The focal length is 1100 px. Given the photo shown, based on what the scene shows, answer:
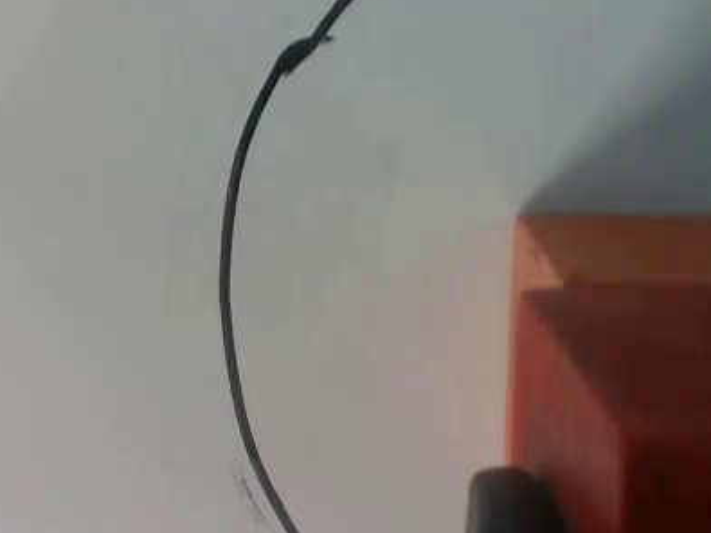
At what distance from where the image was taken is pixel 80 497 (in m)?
0.216

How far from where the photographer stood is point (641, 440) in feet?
0.267

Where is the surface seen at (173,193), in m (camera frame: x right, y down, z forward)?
(-0.033, -0.013, 0.203)

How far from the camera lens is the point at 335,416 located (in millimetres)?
209

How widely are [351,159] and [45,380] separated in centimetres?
7.2

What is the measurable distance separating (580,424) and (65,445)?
142 millimetres

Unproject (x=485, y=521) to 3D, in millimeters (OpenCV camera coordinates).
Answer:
(12, 23, 102)

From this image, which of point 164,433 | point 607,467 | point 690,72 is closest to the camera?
point 607,467

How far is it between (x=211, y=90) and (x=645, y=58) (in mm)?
77

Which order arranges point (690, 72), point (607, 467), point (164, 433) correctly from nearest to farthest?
point (607, 467) → point (690, 72) → point (164, 433)

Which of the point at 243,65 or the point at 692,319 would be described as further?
the point at 243,65

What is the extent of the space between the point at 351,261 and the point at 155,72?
0.162 ft

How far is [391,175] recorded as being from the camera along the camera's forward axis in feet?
0.654

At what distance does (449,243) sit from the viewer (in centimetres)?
20.1

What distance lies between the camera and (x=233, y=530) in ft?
0.706

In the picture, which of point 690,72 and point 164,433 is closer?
point 690,72

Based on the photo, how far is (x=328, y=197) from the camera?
20.1 cm

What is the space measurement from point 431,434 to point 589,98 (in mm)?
68

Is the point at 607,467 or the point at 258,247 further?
the point at 258,247

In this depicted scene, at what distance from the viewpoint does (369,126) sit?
0.198 meters

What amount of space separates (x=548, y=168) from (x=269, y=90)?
5.2 centimetres

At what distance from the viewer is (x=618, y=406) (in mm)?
88

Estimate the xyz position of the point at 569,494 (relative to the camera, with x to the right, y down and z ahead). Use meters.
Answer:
(0.019, 0.020, 0.100)
